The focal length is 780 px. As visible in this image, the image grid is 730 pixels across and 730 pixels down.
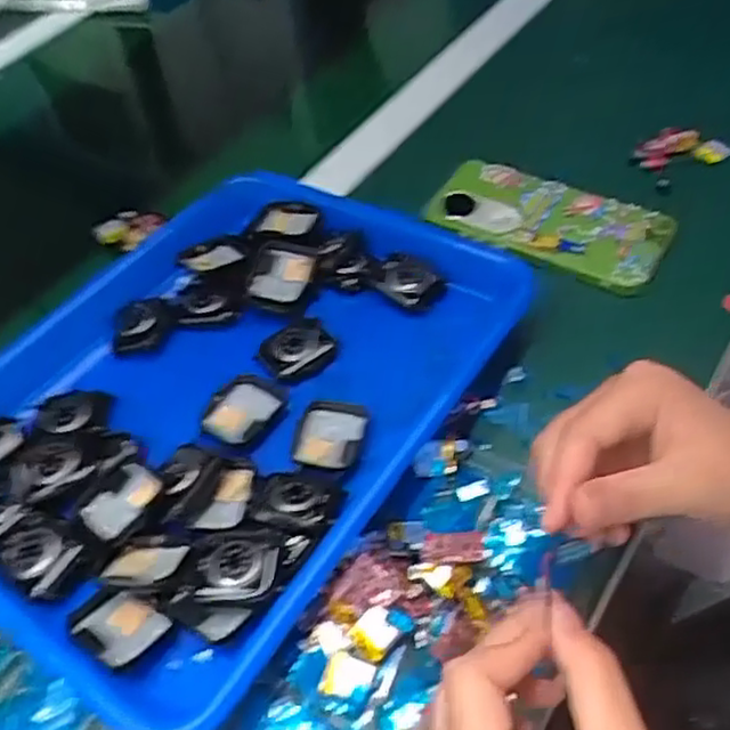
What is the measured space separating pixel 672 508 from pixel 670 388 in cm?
5.0

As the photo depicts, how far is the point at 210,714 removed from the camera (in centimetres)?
32.5

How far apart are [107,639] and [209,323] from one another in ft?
0.64

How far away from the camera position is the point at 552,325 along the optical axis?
18.50 inches

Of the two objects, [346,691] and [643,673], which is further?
[643,673]

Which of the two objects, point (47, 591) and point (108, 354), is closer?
point (47, 591)

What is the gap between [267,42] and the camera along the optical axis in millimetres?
1083

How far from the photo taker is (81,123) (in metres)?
1.35

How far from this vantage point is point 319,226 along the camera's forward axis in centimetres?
51.1

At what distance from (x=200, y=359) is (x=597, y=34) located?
17.62 inches

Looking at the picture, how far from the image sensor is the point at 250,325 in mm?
469

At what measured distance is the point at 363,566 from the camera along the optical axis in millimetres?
370

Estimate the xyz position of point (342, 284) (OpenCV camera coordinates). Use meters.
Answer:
(-0.014, -0.050, 0.487)

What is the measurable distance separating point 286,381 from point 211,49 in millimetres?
810

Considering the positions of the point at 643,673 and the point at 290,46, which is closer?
the point at 643,673

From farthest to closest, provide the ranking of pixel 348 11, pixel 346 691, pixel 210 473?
1. pixel 348 11
2. pixel 210 473
3. pixel 346 691

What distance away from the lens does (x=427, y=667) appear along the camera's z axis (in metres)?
0.35

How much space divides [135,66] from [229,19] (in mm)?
241

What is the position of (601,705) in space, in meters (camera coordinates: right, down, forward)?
(0.080, 0.115, 0.265)

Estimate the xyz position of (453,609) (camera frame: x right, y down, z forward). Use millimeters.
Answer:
(41, 114, 363)

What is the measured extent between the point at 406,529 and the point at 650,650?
196mm

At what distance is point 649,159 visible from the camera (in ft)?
1.79

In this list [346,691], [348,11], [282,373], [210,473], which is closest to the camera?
[346,691]
